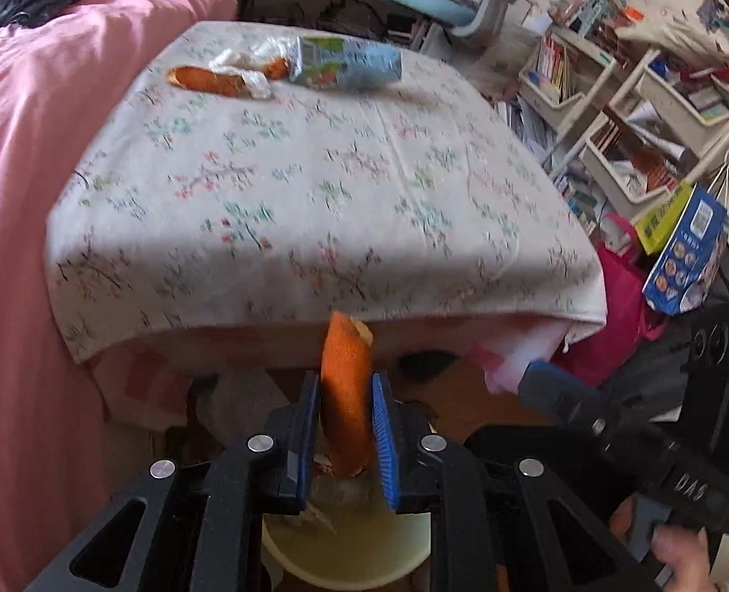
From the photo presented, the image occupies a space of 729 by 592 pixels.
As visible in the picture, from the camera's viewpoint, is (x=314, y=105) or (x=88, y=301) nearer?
(x=88, y=301)

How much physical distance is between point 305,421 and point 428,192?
8.25 inches

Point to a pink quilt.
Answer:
[3, 220]

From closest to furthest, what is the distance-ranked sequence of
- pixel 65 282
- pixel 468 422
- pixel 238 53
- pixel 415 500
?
pixel 415 500, pixel 65 282, pixel 238 53, pixel 468 422

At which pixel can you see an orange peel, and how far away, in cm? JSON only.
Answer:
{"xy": [346, 393], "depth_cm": 10.9}

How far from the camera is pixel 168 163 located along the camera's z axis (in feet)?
0.580

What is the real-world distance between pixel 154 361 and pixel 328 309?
20.3 centimetres

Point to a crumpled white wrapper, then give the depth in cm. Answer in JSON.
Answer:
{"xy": [245, 62], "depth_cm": 26.3}

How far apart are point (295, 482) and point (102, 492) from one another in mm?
247

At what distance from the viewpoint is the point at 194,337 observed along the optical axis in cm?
28.9

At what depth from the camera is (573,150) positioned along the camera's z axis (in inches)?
28.70

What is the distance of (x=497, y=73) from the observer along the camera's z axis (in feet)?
2.936

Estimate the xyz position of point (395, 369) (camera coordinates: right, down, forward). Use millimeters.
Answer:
(61, 145, 625)

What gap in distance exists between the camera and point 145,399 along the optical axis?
0.268 metres

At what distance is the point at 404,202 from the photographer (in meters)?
0.228

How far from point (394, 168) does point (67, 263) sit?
248mm

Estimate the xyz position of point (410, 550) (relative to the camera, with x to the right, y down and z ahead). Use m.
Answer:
(0.054, 0.269, 0.263)

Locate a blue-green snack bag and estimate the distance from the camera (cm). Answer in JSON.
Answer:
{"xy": [346, 62], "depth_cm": 27.7}

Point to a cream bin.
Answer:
(346, 558)

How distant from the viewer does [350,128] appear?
265mm

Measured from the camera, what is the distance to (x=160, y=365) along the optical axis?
29.0 centimetres

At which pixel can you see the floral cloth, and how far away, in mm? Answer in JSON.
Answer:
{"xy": [304, 177], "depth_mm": 208}

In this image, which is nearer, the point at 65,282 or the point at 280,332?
the point at 65,282
